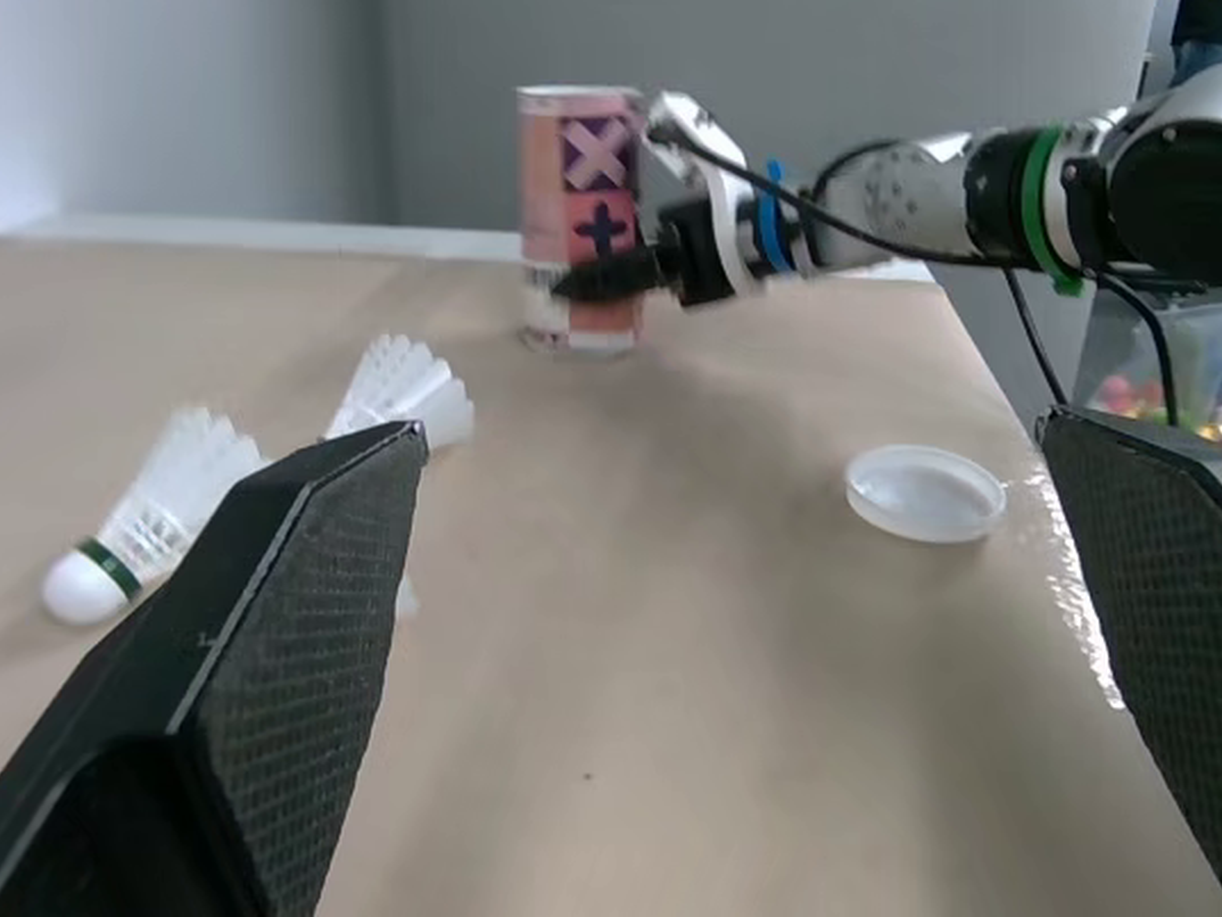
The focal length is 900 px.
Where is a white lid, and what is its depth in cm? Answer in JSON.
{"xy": [920, 494], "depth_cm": 38.4}
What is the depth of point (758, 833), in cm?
22.5
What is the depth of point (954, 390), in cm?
48.6
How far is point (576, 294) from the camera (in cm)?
50.4
